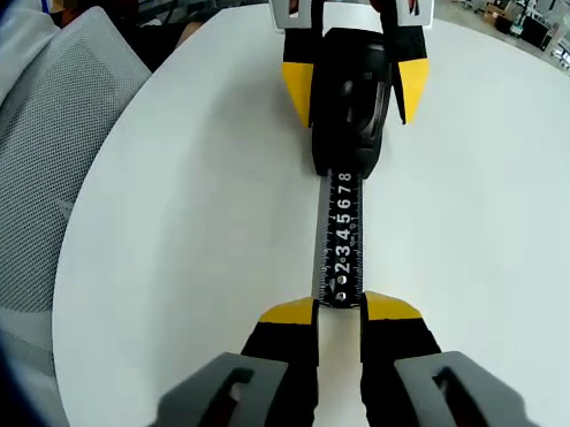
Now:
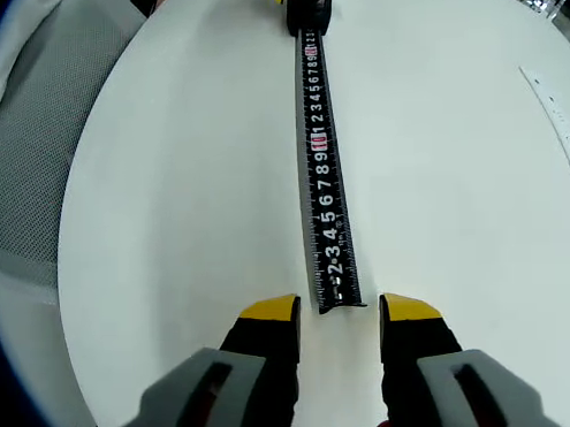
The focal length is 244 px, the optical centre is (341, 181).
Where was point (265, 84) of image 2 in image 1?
[274, 266]
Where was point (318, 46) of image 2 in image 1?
[356, 214]
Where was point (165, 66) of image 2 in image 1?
[150, 174]
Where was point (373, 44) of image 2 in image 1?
[433, 193]
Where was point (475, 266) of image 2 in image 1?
out of view
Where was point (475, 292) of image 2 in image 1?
out of view
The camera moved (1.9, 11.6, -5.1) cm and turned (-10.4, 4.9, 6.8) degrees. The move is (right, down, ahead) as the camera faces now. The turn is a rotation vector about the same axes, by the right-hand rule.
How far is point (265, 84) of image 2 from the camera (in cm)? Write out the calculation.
Match in image 1: (274, 266)
Lens distortion: too large to triangulate
Estimated depth ~ 19.4 cm
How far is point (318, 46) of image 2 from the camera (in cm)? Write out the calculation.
Match in image 1: (356, 214)
Lens distortion: too large to triangulate
Estimated depth ~ 19.8 cm
